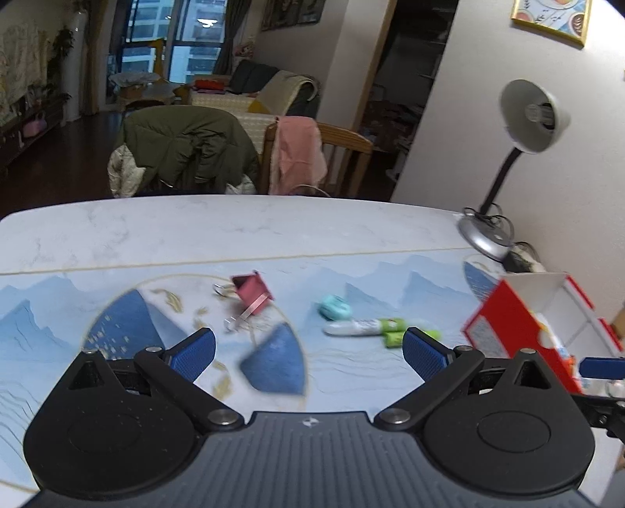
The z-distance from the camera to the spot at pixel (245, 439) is 51 mm.
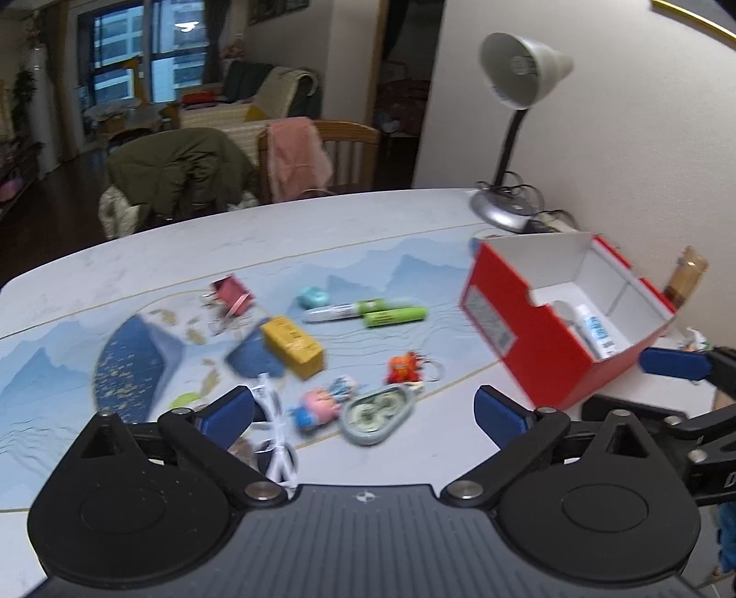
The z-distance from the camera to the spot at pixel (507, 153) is 679 mm.
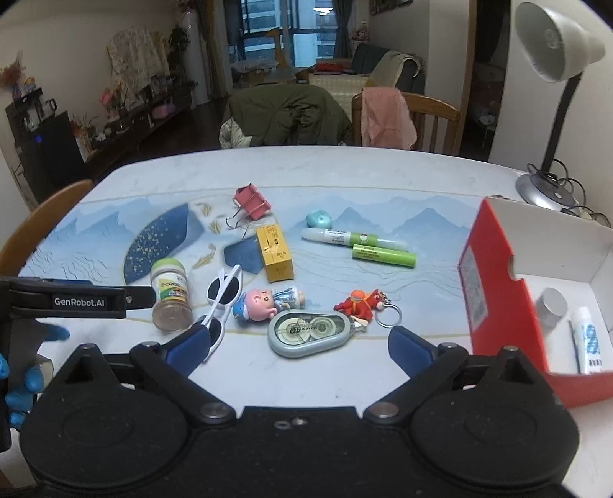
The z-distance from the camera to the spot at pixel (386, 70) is 1797 mm.
